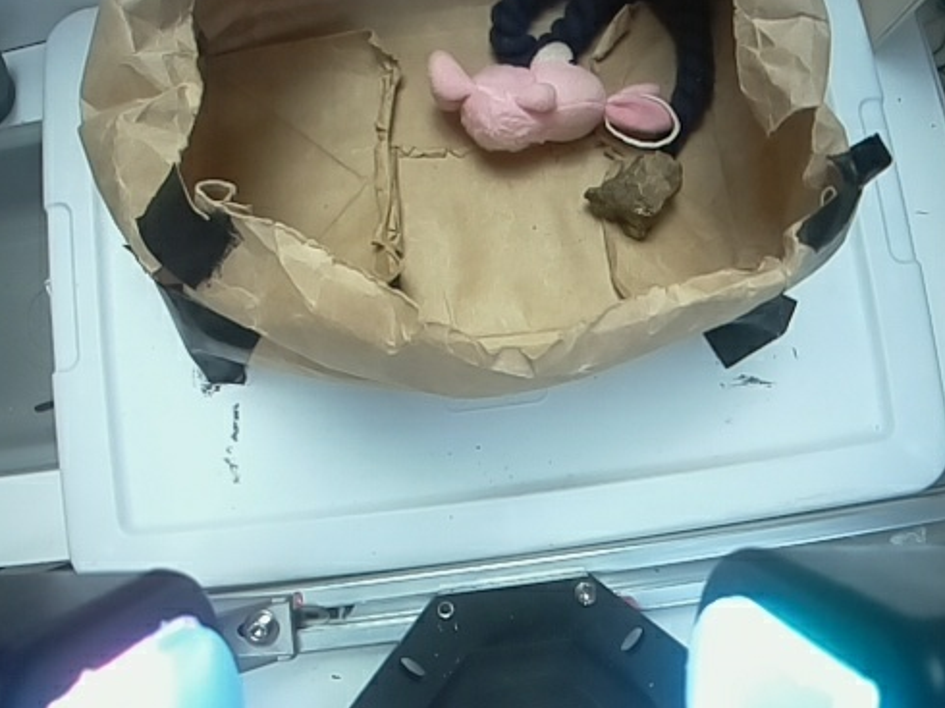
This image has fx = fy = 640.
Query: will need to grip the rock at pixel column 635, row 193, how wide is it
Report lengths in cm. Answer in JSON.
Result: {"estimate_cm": 2.6}
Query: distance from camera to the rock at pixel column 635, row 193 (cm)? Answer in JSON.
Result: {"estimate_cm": 26.6}
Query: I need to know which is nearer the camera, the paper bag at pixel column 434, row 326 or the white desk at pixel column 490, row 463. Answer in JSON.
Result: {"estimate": "paper bag"}
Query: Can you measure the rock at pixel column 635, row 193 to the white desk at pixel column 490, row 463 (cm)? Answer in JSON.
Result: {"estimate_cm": 13.2}
